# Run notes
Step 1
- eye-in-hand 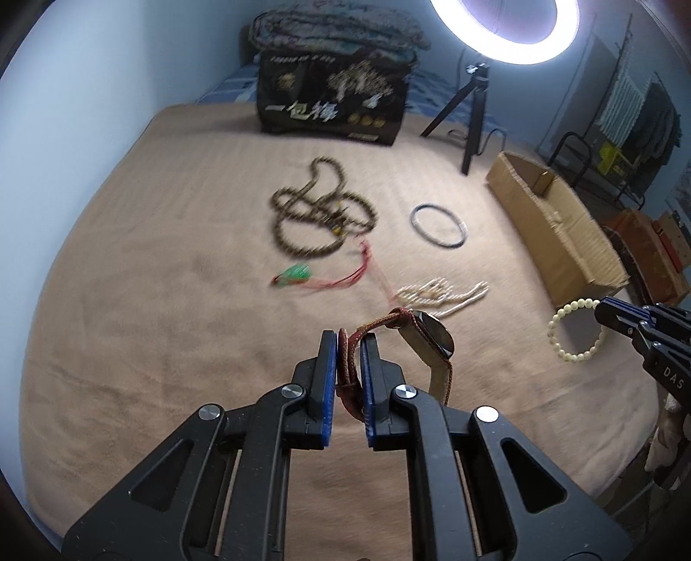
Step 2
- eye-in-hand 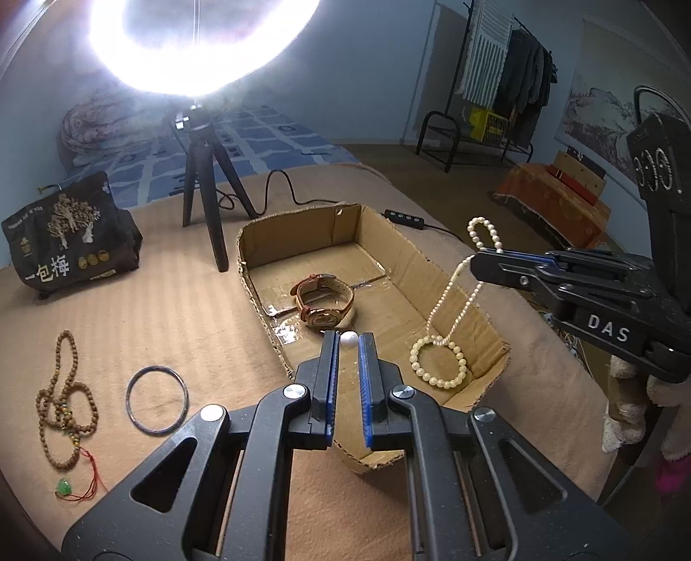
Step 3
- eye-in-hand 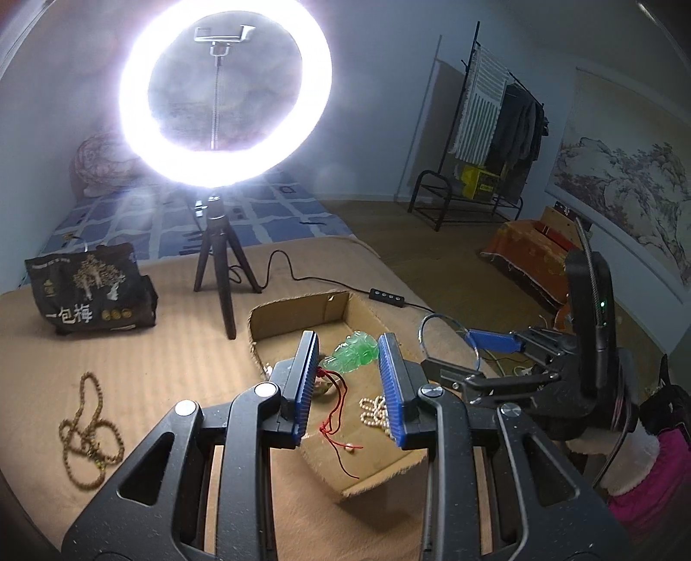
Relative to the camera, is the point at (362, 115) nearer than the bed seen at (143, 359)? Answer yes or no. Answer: No.
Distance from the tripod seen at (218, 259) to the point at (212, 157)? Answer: 13.9 cm.
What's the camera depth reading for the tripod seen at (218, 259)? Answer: 33.7 cm.
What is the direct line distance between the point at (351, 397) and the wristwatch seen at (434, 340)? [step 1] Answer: 4.6 cm.
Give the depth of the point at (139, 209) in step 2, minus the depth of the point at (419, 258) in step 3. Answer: -107.4 cm.
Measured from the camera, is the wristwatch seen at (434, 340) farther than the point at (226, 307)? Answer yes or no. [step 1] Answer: No.
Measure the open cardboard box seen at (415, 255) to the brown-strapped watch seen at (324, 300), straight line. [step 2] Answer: 11.1 cm.
